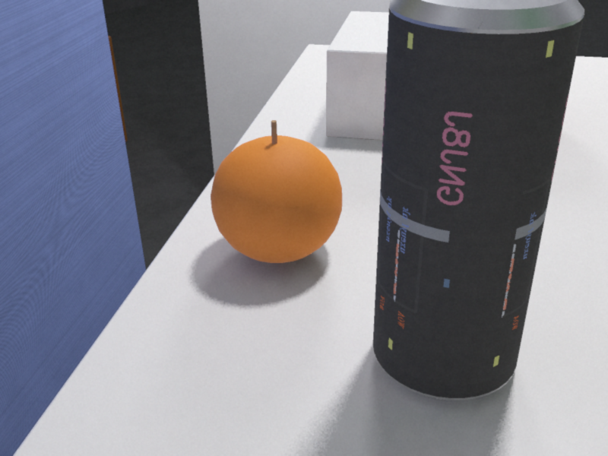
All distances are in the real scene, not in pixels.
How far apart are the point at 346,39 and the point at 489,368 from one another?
0.26 m

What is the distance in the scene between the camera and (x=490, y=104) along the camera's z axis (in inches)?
7.04

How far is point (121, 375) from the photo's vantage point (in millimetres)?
252

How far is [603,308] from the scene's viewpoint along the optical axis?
282 mm

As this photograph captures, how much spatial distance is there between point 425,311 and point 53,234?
18.47 inches

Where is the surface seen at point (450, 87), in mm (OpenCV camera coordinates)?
(39, -37, 180)

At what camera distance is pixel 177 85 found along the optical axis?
2767 mm

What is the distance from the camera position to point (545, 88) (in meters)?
0.18

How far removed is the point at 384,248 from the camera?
0.734ft

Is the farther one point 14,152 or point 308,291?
point 14,152

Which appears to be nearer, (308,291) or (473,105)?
(473,105)

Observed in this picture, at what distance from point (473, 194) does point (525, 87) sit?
33 millimetres

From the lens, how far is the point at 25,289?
1.878 ft

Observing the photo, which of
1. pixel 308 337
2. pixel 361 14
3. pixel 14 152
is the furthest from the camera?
pixel 14 152

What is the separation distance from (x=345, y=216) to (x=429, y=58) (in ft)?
0.58

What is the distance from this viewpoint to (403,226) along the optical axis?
0.688ft

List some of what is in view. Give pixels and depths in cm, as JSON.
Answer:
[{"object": "can", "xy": [466, 184], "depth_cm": 19.1}]

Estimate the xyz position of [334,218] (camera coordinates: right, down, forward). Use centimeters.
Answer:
(1.3, -0.4, 29.8)
